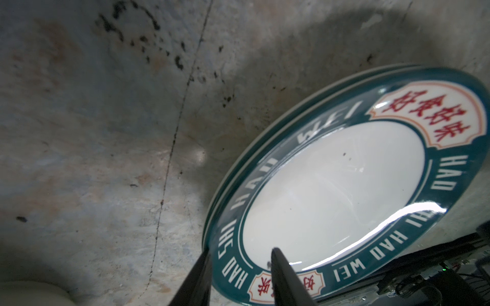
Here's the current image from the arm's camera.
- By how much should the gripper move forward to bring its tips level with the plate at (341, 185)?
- ~0.040 m
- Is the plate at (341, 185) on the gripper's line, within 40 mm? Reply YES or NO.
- NO
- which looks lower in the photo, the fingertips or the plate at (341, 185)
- the fingertips
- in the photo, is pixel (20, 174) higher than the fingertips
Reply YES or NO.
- YES
